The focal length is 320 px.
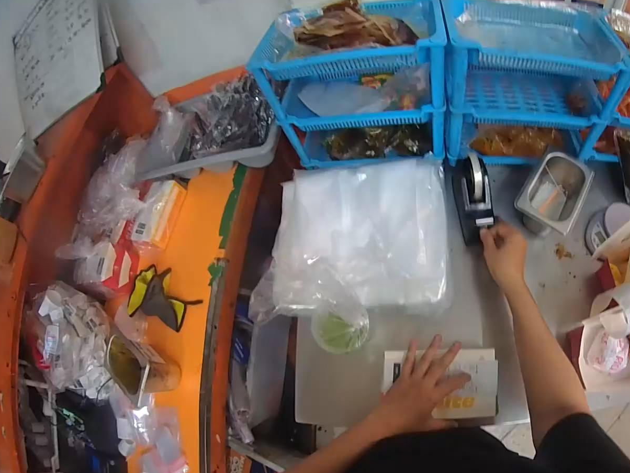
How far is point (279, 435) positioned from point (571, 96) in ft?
5.399

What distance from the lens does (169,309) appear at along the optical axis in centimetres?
71.6

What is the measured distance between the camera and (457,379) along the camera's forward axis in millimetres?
404

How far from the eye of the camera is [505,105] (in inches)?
20.16

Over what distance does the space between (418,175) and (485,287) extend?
257 mm

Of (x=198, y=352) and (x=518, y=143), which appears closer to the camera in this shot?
(x=518, y=143)

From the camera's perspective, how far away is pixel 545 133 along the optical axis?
56.5cm

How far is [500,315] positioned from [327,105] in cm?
55.2

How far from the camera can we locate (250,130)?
749 millimetres

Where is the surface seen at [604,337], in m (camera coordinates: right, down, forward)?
(0.491, 0.172, 0.368)

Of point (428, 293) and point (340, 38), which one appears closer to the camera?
point (340, 38)

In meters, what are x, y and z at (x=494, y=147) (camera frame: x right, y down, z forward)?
(0.380, -0.204, 0.604)

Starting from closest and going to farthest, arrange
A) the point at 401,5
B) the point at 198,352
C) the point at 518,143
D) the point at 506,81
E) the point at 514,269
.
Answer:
the point at 514,269
the point at 401,5
the point at 506,81
the point at 518,143
the point at 198,352

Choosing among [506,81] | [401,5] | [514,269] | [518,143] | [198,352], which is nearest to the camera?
[514,269]

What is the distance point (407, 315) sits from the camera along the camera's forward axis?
0.519 m

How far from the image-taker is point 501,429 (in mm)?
992

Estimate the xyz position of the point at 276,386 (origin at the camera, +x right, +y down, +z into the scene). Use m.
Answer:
(-0.203, 0.667, 1.347)

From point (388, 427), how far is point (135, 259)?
0.838 m

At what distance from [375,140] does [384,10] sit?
0.295 m

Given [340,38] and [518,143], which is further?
[518,143]

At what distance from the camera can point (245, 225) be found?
81.7 cm

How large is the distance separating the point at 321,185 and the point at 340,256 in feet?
0.484

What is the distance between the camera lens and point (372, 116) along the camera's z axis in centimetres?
54.0
